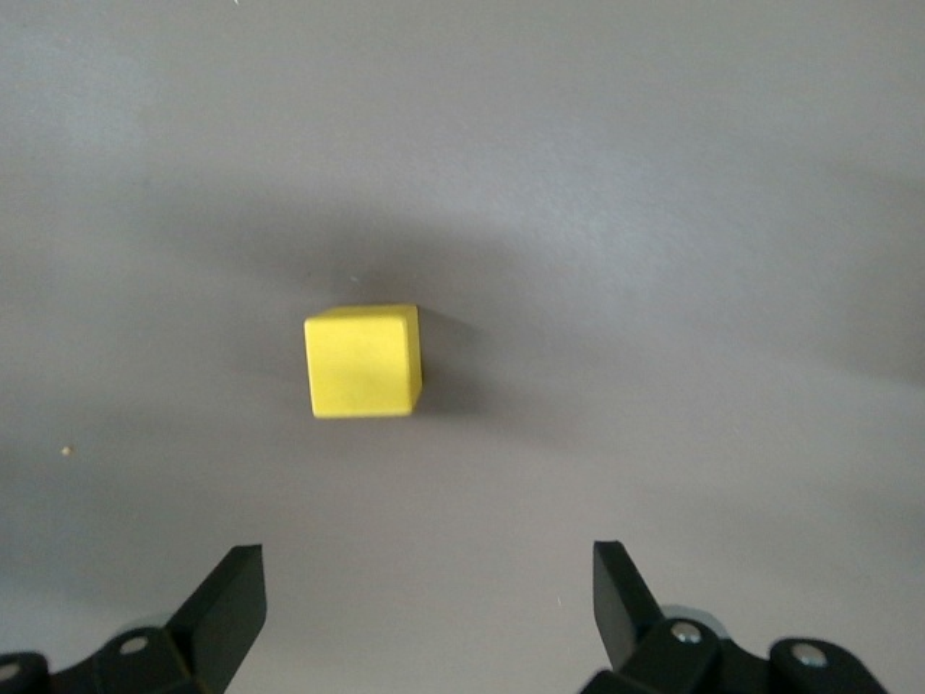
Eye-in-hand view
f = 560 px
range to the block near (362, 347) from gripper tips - 12.5 cm
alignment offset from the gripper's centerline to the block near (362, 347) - left by 3.8 cm, up by 4.8 cm
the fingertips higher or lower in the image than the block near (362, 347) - lower
